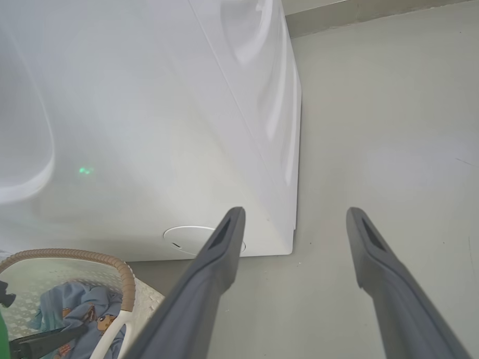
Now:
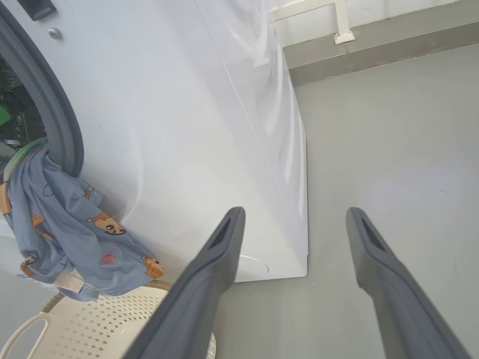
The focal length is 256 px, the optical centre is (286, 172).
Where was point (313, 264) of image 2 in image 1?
[301, 240]
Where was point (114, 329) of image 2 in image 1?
hidden
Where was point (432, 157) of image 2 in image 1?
[448, 122]
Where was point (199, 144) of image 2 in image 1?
[114, 57]
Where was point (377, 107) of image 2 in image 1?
[386, 63]
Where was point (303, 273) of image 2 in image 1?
[288, 251]
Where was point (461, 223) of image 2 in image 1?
out of view
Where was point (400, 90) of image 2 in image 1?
[413, 44]
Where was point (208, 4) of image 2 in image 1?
out of view
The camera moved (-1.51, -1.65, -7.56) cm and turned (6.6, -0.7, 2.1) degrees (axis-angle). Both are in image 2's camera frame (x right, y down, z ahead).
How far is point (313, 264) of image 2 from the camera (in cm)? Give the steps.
In image 1: (301, 240)
Lens distortion: small
With the camera's turn undone = (301, 240) rotated by (-6.6, 0.7, -2.1) degrees = (308, 272)
Parallax in y = 272 - 264 = 8 px, too small to triangulate
Depth ~ 42.3 cm
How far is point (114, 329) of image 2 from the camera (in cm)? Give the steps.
In image 1: hidden, so can't triangulate
Depth ~ 44.7 cm
